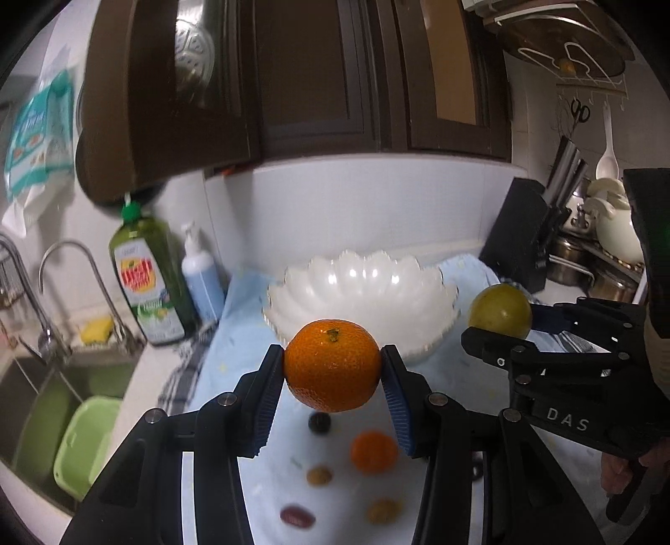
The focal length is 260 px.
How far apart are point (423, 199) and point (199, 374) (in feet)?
1.682

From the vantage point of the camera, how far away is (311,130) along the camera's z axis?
507 millimetres

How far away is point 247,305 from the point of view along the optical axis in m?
0.456

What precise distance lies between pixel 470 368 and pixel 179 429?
33.9cm

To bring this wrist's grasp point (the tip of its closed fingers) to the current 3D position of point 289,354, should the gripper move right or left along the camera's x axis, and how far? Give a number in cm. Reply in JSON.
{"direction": "left", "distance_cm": 1.8}

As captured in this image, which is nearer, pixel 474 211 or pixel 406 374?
pixel 406 374

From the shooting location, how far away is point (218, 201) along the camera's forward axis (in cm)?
40.1

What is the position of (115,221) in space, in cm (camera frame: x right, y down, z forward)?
(-41.6, -12.3, 35.4)

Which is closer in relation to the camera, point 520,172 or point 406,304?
point 406,304

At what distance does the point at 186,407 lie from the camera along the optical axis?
0.268 meters

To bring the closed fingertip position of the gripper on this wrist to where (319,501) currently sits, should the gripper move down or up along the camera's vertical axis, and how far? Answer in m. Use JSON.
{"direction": "down", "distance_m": 0.165}

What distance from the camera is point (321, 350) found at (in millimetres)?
103

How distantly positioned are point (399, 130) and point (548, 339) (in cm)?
49.3

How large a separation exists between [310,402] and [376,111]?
603 millimetres

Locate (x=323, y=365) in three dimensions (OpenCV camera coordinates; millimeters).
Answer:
(-4, 32, 100)

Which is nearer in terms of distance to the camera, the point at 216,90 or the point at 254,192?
the point at 216,90

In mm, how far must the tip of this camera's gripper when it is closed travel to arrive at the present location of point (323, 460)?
166

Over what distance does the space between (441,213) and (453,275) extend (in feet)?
0.450

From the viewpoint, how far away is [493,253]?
50.1 centimetres

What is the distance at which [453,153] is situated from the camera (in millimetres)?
509

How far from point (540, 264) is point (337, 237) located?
433mm

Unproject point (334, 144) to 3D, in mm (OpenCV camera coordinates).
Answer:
(7, -319, 525)

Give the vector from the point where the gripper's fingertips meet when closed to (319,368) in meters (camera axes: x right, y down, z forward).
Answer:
(-0.005, -0.001, -0.031)

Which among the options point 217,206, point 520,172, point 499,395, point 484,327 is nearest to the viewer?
point 484,327

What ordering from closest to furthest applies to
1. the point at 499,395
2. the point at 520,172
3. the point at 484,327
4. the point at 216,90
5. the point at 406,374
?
the point at 406,374
the point at 484,327
the point at 499,395
the point at 216,90
the point at 520,172

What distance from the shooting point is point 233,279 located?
452 mm

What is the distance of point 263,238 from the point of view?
1.491 feet
